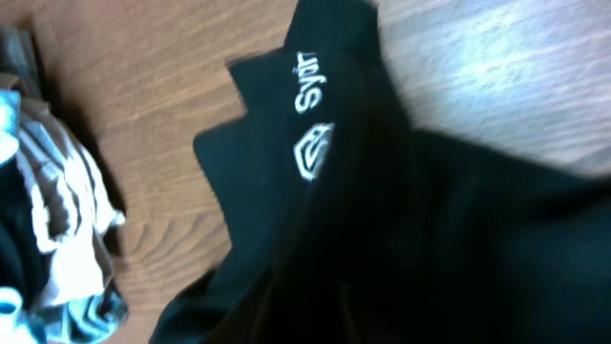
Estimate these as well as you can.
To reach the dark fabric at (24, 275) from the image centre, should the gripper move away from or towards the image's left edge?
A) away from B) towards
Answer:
B)
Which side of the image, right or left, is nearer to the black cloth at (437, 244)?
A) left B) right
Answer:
B)
